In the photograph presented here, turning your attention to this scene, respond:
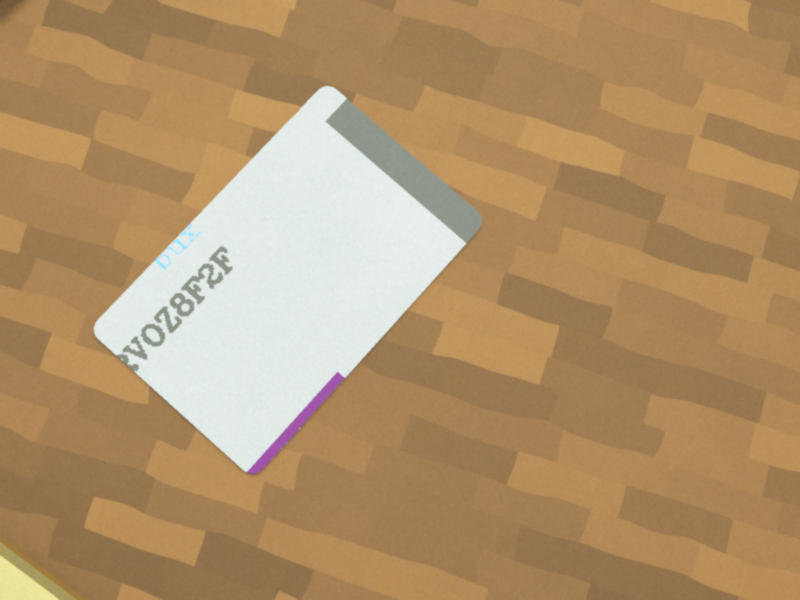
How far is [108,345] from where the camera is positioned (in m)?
0.31

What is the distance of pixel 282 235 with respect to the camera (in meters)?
0.32

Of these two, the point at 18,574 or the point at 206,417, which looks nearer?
the point at 18,574

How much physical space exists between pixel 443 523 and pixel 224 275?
8.0cm

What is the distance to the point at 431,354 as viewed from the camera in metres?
0.31

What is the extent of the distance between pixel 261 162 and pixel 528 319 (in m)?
0.08

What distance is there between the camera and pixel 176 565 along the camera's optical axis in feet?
0.98

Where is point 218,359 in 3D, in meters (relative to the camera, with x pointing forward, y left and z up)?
(0.309, 0.044, -0.014)

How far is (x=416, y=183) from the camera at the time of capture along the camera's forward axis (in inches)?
12.63

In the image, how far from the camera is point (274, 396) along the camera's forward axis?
0.31m

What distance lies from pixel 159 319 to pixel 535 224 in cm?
9.6

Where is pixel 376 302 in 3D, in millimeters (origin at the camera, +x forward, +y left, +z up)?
(314, 6, -1)

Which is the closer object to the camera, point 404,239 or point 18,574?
point 18,574

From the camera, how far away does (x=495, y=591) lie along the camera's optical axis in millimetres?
303

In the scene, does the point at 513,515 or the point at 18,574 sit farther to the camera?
the point at 513,515

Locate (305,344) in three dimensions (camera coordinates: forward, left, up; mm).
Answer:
(311, 23, -11)

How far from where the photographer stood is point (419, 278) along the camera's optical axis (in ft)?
1.04

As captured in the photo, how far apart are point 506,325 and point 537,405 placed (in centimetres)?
2.1

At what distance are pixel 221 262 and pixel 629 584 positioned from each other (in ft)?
0.41

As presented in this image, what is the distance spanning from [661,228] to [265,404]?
0.11m

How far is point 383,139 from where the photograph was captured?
32.2cm
